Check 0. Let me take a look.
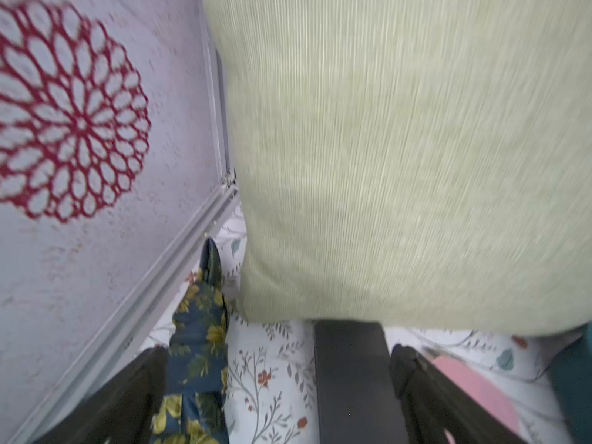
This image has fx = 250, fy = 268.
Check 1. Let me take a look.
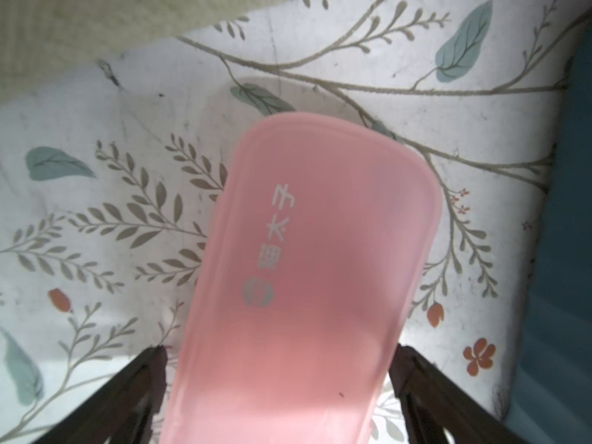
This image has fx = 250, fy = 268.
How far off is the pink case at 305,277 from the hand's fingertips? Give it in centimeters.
3.4
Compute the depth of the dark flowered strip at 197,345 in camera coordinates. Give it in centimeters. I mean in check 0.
20.8
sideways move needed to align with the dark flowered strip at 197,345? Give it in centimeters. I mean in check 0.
left by 7.3
